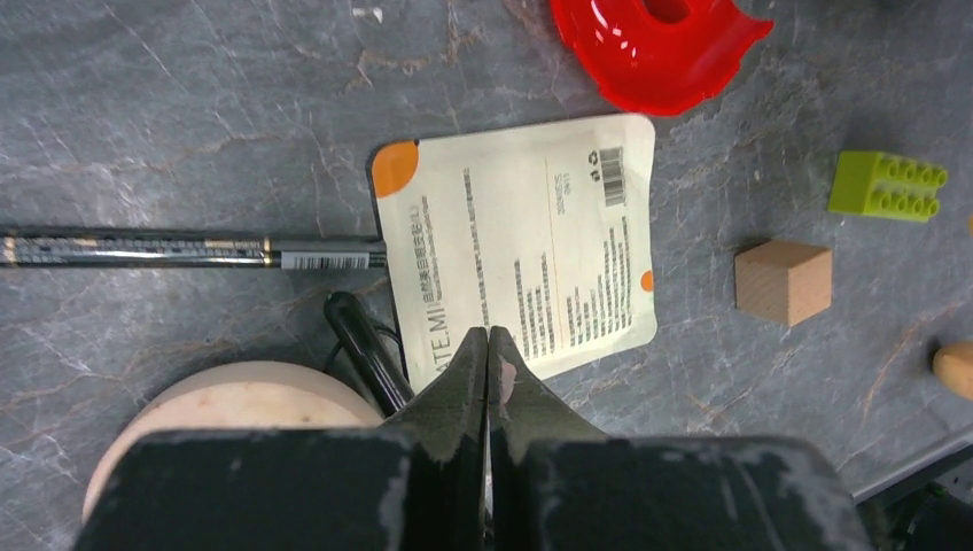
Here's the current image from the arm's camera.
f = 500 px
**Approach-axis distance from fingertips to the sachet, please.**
5 cm

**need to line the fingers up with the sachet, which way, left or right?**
Right

